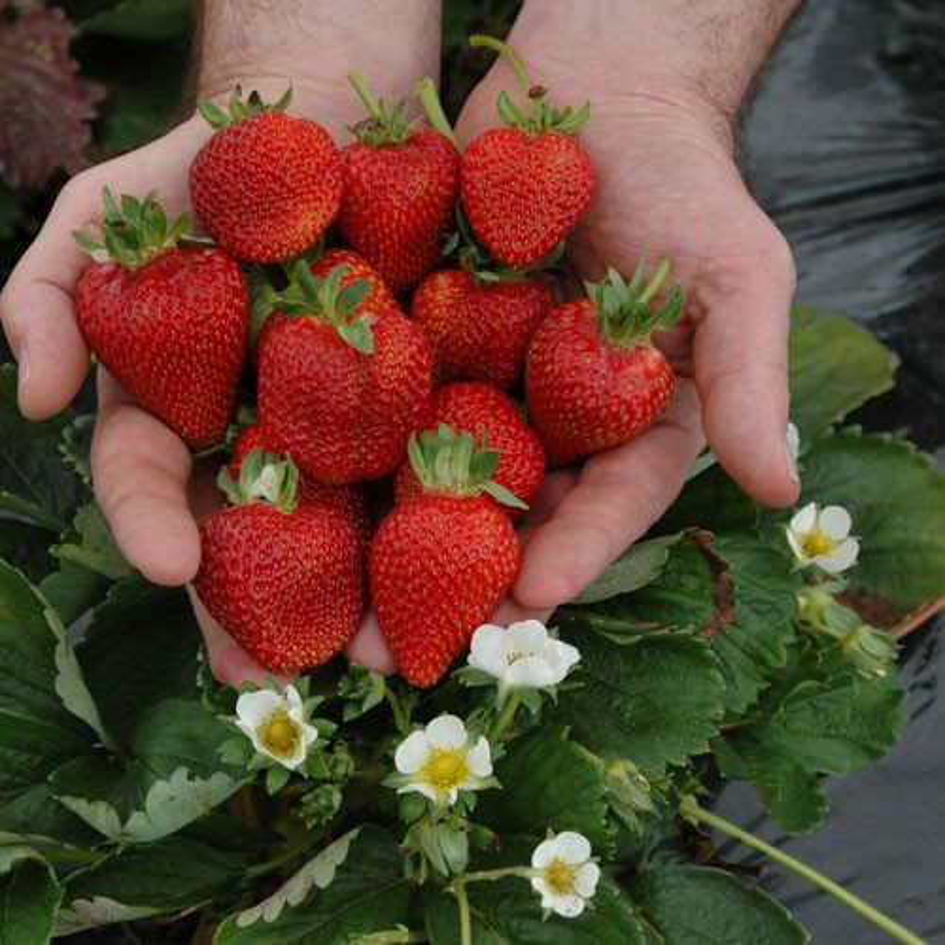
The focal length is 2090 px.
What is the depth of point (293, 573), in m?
0.458
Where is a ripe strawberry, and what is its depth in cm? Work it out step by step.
Pixel: (165, 318)
Endpoints: (106, 189), (216, 443)
Apparent span = sqrt((216 - 106)^2 + (443 - 189)^2) = 277 px
Real span: about 6.3 cm
Distance = focal length * real span / apparent span = 2090 * 6.3 / 277 = 47.5 cm
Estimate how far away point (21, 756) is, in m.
0.492
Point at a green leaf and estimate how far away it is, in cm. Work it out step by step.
Pixel: (811, 734)
Endpoints: (755, 785), (891, 677)
Apparent span = sqrt((891 - 755)^2 + (785 - 677)^2) = 174 px
Real span: about 4.4 cm
Distance = focal length * real span / apparent span = 2090 * 4.4 / 174 = 52.9 cm
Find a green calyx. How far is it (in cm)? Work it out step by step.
Pixel: (456, 465)
Endpoints: (409, 441), (526, 505)
Apparent span = sqrt((526 - 409)^2 + (505 - 441)^2) = 133 px
Real span: about 3.0 cm
Distance = focal length * real span / apparent span = 2090 * 3.0 / 133 = 47.1 cm
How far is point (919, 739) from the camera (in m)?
0.613
